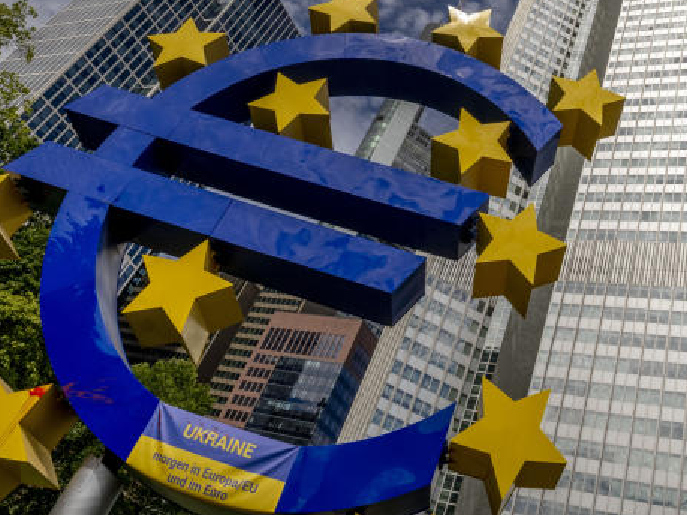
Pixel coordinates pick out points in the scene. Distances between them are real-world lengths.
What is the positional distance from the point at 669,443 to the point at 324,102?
49.7m

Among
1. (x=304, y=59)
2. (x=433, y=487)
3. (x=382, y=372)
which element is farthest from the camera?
(x=382, y=372)

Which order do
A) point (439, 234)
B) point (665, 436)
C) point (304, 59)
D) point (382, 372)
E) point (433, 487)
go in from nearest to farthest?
1. point (433, 487)
2. point (439, 234)
3. point (304, 59)
4. point (665, 436)
5. point (382, 372)

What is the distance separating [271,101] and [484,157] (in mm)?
3398

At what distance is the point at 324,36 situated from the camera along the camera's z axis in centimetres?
1126

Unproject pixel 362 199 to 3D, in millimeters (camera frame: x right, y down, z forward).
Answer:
(287, -784, 9118)

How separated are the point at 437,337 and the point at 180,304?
2419 inches

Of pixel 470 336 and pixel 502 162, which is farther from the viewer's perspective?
pixel 470 336

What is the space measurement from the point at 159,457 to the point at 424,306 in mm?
62071

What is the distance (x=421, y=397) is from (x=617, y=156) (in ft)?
108

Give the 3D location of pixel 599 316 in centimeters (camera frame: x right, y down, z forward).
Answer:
(2326, 555, 5894)

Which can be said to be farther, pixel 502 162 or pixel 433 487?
pixel 502 162

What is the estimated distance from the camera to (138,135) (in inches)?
417

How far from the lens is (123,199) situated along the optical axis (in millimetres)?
9797

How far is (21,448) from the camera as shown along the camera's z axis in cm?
856

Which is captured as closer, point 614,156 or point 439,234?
point 439,234

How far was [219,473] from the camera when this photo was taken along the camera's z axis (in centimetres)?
793

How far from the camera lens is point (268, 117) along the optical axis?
34.2 ft

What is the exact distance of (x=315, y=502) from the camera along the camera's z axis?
25.1 feet

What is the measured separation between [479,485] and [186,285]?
5384cm

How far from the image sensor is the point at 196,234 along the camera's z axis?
31.0 feet

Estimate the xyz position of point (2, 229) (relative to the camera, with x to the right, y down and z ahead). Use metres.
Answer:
(-4.36, -0.45, 10.02)

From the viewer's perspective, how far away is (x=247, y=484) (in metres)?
7.87
